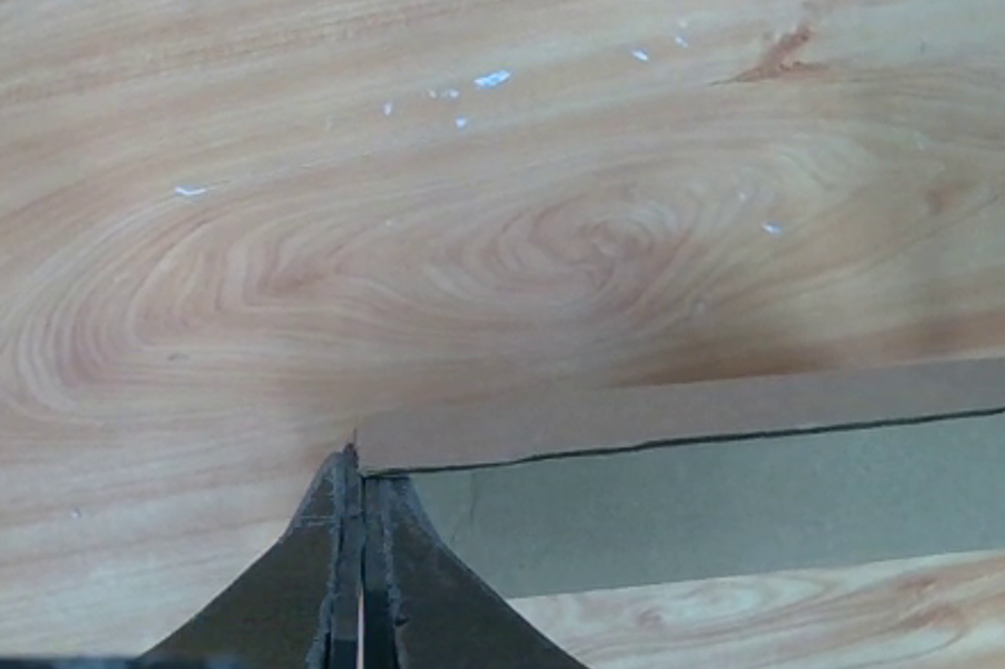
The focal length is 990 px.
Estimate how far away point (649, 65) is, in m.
0.25
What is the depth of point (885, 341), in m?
0.24
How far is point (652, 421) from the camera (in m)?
0.14
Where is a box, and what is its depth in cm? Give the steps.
Position in the image: (606, 489)
Edges: (808, 376), (827, 565)
Span in pixels = sqrt((827 - 808)^2 + (565 - 376)^2) = 190 px
Physical span ≈ 2.8 cm
Depth = focal length * physical span / span in pixels = 990 * 2.8 / 190 = 14.6 cm
